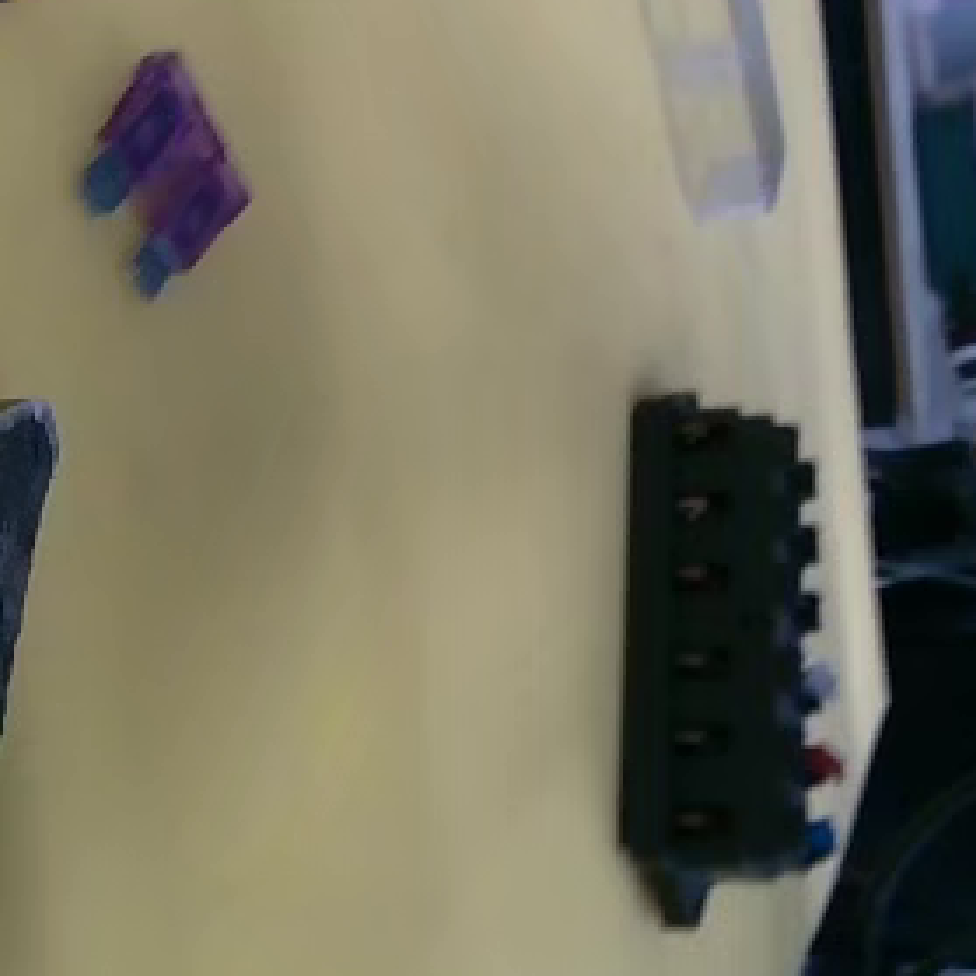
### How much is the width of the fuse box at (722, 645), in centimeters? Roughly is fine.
approx. 3 centimeters

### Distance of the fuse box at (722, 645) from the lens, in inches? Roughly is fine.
approx. 11 inches

